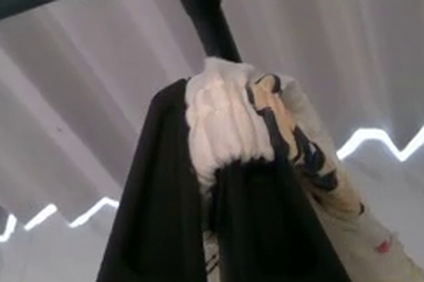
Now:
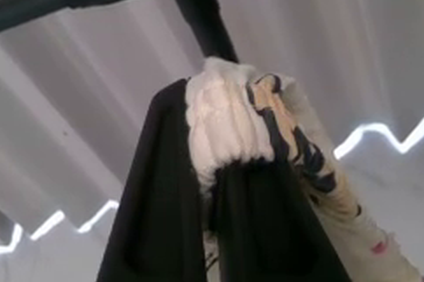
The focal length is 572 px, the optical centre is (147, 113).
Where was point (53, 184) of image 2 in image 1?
[46, 178]
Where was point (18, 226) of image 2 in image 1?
[12, 216]
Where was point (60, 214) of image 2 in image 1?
[53, 207]
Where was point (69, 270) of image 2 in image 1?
[62, 264]
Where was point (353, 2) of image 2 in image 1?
out of view
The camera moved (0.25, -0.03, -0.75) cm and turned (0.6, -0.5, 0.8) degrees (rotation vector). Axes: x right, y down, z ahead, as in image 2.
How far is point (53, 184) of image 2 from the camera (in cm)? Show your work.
Same point in image 1: (46, 178)
Lens distortion: small
Corrected for the turn = (46, 178) rotated by (-0.6, 0.5, -0.8) degrees = (52, 185)
Disparity in x = 52 - 53 = -1 px, too small to triangulate
Estimated depth ≈ 151.3 cm
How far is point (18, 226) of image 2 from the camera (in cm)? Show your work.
Same point in image 1: (12, 216)
Lens distortion: small
Corrected for the turn = (12, 216) rotated by (-0.6, 0.5, -0.8) degrees = (18, 224)
Disparity in y = 224 - 226 = -2 px, too small to triangulate
Estimated depth ≈ 174.5 cm
